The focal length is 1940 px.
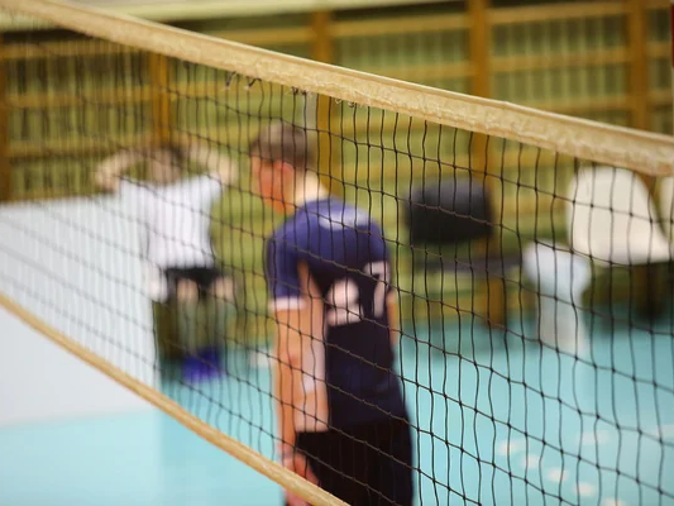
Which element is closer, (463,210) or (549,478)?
(549,478)

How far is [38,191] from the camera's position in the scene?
15.4 metres

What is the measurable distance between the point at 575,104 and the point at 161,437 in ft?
20.4

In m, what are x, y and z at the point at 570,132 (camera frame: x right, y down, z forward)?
(0.47, -0.24, 3.85)

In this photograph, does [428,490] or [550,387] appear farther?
[550,387]

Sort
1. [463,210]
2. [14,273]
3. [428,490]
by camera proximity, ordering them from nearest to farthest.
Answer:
1. [428,490]
2. [14,273]
3. [463,210]

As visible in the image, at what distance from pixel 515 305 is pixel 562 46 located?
2173 mm

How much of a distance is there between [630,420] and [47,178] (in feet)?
18.8

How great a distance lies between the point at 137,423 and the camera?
11.4 m

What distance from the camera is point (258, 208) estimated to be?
1585 cm

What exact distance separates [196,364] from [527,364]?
2.25 meters

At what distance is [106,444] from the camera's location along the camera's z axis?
10.6m

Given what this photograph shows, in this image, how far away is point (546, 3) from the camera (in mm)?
15810

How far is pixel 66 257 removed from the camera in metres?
10.8

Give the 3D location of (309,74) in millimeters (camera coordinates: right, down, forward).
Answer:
(-70, -447, 4839)

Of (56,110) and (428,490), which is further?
(56,110)

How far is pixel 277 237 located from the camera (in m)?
5.48

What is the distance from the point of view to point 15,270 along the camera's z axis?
10924 mm

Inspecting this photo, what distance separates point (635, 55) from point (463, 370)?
4.37 m

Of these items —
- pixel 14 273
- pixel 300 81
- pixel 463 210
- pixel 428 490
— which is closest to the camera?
pixel 300 81

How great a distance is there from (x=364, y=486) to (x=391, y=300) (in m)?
0.58

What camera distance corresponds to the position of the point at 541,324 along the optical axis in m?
14.0

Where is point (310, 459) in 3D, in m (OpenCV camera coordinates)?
(-0.08, 0.59, 5.50)
